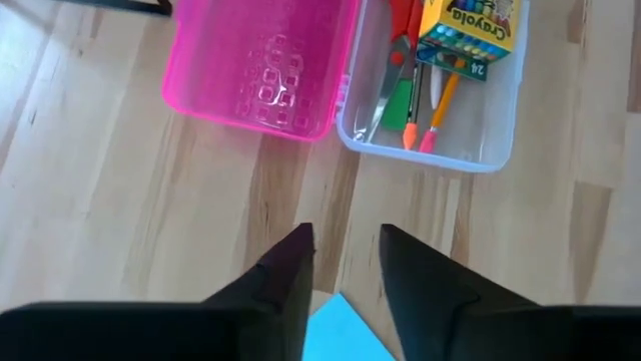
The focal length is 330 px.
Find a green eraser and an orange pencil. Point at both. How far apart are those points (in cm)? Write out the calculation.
Green eraser: at (395, 113), depth: about 28.0 cm
Orange pencil: at (428, 141), depth: about 27.3 cm
Offset across the image: about 3.6 cm
Depth offset = 28.0 - 27.3 = 0.7 cm
Distance = sqrt(offset across the image^2 + depth offset^2) = sqrt(3.6^2 + 0.7^2) = 3.7 cm
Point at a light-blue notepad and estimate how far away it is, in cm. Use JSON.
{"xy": [342, 339], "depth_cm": 25.5}
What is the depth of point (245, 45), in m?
0.296
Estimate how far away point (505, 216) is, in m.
0.271
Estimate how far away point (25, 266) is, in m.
0.274
